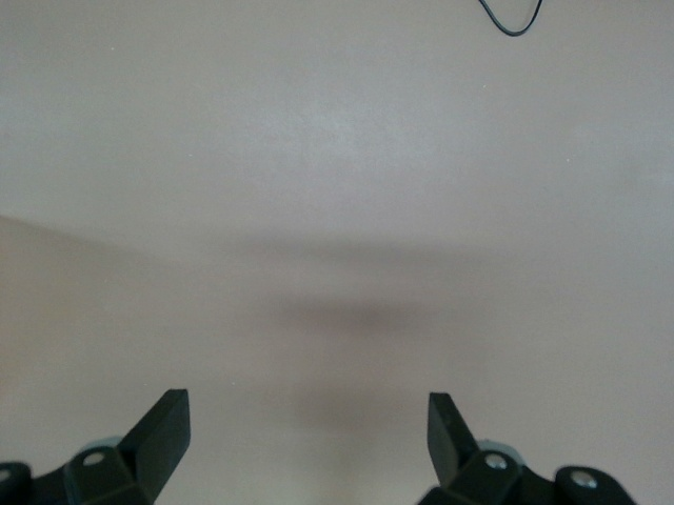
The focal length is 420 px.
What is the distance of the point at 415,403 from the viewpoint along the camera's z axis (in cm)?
63.8

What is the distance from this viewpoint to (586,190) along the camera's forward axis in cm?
55.7

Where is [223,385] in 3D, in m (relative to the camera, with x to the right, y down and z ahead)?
(-0.172, 0.196, 0.603)

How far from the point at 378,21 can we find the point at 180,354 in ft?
1.70

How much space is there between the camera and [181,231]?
56.2 cm

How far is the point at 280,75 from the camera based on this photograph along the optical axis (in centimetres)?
52.9

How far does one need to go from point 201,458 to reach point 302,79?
1.866 ft

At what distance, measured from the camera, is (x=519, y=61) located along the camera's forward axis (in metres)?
0.53

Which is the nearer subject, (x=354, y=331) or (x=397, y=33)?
(x=397, y=33)

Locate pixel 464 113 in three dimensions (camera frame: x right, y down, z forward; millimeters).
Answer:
(156, -176, 539)

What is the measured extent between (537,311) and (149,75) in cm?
60.4

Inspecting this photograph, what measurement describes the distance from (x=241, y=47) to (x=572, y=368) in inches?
24.65

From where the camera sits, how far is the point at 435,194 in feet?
1.83

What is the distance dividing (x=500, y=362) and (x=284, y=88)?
47.9 cm

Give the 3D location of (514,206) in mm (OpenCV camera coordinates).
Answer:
(228, -57, 560)

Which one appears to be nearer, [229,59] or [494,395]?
[229,59]

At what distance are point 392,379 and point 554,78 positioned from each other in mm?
458

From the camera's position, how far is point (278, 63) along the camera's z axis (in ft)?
1.73

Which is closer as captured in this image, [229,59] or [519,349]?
[229,59]

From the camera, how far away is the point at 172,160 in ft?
1.79

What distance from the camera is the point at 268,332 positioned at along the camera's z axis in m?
0.59
